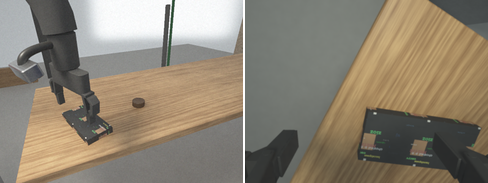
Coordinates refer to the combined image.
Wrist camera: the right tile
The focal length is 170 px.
The box at (409, 137) has a depth from the camera of 10.6 inches.
For point (265, 90) versus point (413, 84), the deeper object is point (265, 90).
The depth of point (311, 52) is 40.3 inches.
The estimated distance from point (413, 84) to the box at (409, 137) is 3.4 inches.
From the lens, point (285, 49) is about 39.4 inches away.
In this image, the depth of point (363, 66) is roughly 9.9 inches.
The distance separating point (265, 90) and point (312, 51) is roughly 16.2 inches.
